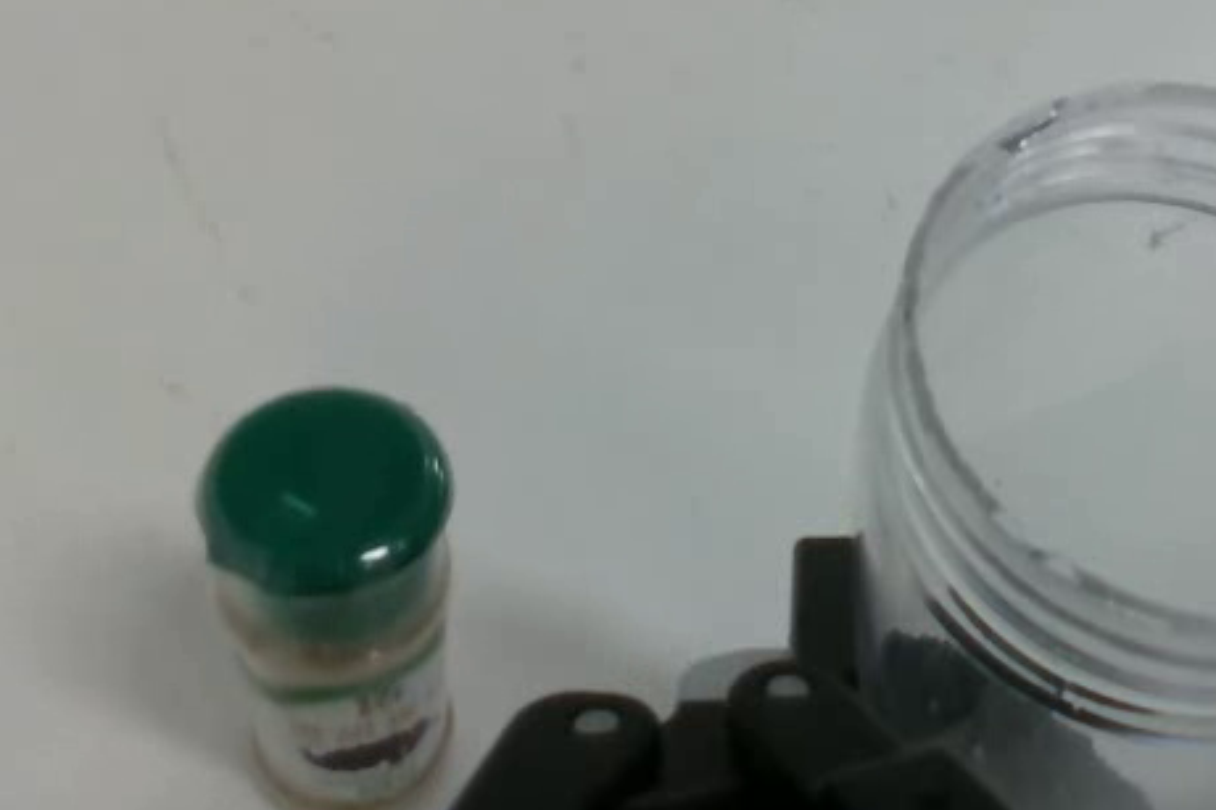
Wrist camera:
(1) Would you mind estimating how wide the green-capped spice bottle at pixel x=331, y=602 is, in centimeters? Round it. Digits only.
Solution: 4
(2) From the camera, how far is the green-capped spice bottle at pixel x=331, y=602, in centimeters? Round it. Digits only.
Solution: 24
